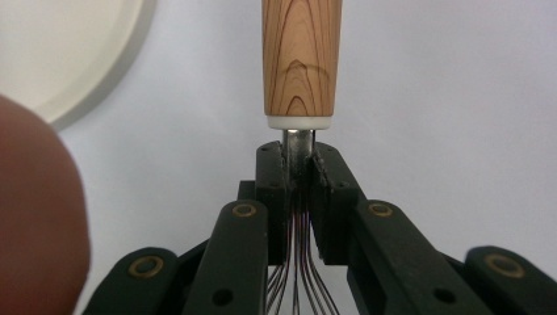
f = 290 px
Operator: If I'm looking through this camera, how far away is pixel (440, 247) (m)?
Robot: 0.158 meters
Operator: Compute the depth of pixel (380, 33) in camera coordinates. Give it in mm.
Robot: 164 millimeters
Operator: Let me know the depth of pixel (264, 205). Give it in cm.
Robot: 7.5 centimeters
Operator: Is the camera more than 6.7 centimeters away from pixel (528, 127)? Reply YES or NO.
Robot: YES
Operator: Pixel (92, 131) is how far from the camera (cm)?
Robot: 16.9 centimeters
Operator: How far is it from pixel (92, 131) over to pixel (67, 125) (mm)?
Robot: 14 millimeters
